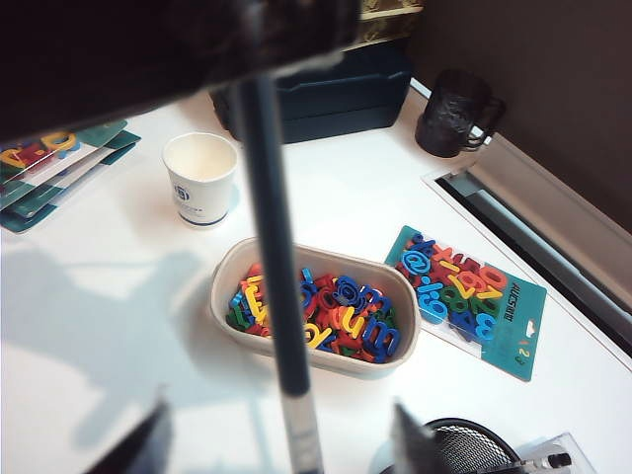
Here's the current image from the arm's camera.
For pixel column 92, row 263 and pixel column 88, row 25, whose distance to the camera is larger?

Pixel column 92, row 263 lies farther out.

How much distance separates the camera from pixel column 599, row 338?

That's 49.1 centimeters.

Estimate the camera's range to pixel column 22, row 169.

46.3 centimeters from the camera.

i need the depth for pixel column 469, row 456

31.4 centimeters.

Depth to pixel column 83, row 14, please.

It's 6.6 centimeters away.

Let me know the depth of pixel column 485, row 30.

It's 61.2 centimeters away.

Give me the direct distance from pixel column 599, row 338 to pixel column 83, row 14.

They're about 56.2 centimeters apart.

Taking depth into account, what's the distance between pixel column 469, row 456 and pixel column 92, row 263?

Roughly 37.7 centimeters.

